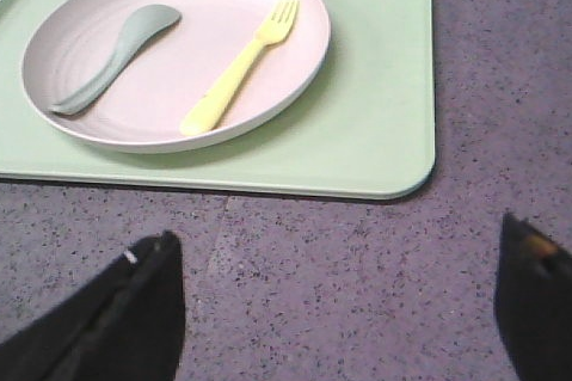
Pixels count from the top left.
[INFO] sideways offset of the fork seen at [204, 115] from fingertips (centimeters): 8.7 to the left
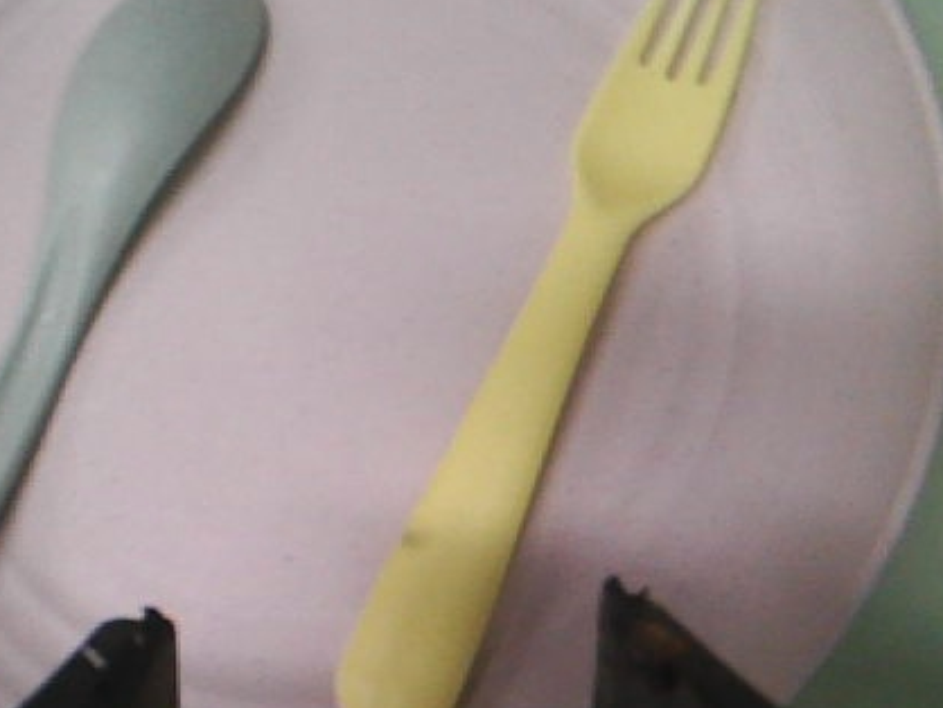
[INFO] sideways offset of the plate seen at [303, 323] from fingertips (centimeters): 1.5 to the left
